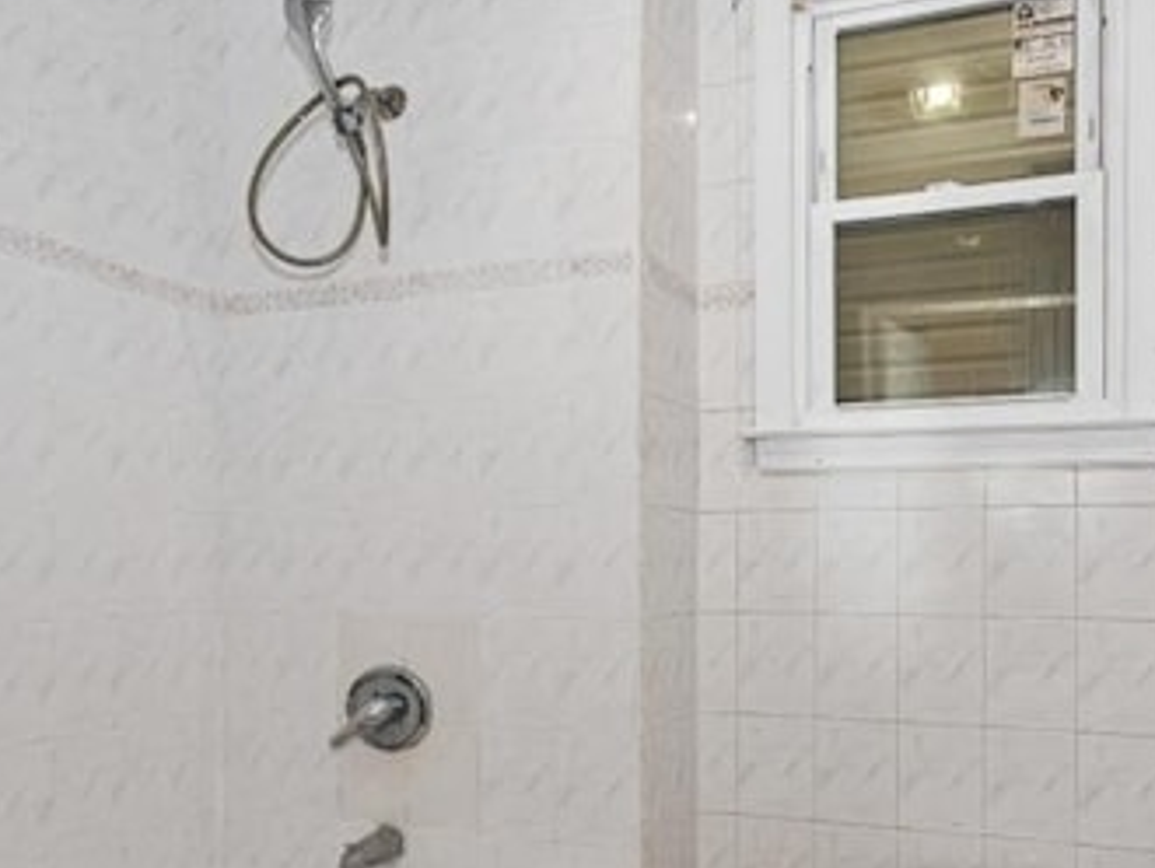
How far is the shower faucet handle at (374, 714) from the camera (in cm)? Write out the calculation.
Opposite edges: (342, 710), (433, 710)
Physical size ≈ 17.4 cm
Apparent size = 433 − 342 = 91 px
Focal length ≈ 1040 px
Distance = focal length × physical size / apparent size = 1040 × 17.4 / 91 = 198.9 cm
